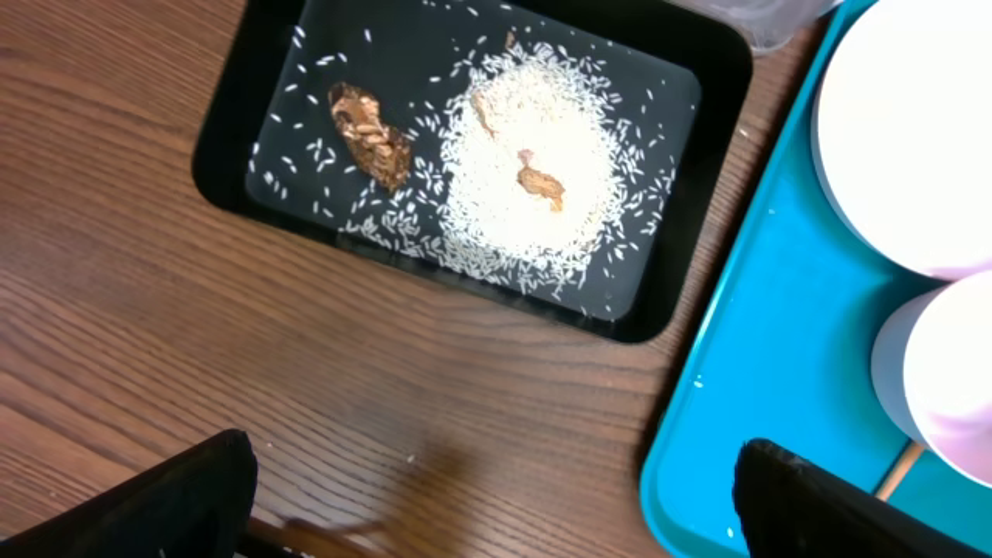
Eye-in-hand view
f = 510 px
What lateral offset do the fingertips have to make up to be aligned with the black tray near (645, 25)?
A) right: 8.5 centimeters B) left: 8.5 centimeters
A
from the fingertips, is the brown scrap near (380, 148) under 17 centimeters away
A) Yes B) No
B
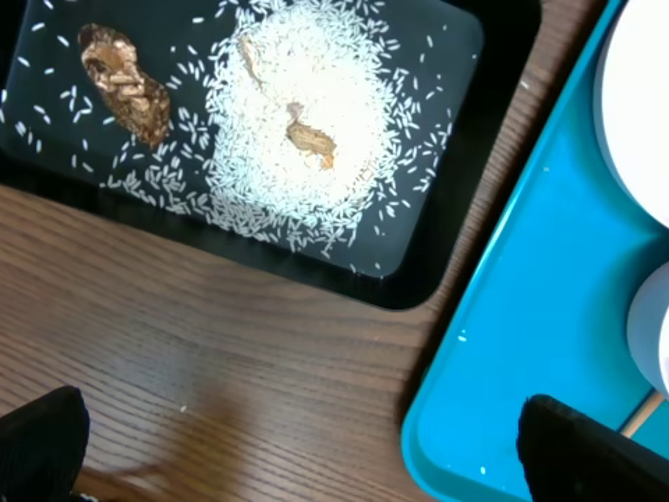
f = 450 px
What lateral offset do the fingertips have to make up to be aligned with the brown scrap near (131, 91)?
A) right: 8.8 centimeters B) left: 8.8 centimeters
B
